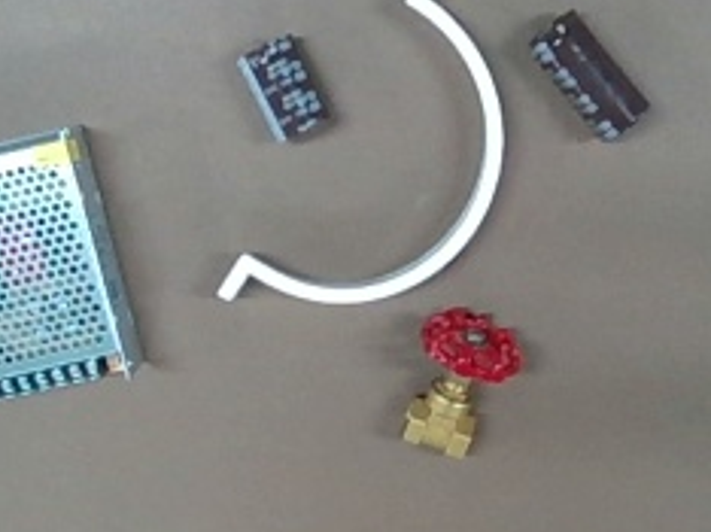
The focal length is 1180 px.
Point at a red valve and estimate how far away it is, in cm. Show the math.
Location: (466, 342)
Opposite edges: (423, 345), (518, 345)
Apparent size = 518 − 423 = 95 px
Actual size ≈ 5.0 cm
Distance = focal length × actual size / apparent size = 1180 × 5.0 / 95 = 62.1 cm
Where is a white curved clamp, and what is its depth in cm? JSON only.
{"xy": [250, 266], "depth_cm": 59.5}
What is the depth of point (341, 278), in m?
0.62
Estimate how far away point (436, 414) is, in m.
0.61
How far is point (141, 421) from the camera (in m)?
0.64
